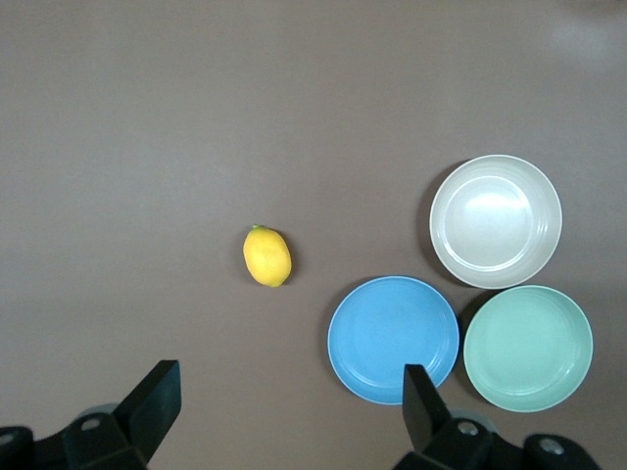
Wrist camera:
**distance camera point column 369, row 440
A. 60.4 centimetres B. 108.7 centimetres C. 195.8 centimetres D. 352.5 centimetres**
A.

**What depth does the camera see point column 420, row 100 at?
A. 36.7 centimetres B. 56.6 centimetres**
B.

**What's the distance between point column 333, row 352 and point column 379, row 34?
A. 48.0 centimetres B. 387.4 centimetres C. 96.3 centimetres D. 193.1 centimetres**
A.

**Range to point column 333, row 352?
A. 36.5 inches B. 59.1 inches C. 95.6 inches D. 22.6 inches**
D.

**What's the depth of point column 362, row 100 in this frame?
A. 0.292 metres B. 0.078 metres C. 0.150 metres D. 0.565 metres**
D.

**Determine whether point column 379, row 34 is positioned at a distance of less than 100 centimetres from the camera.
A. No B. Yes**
B.

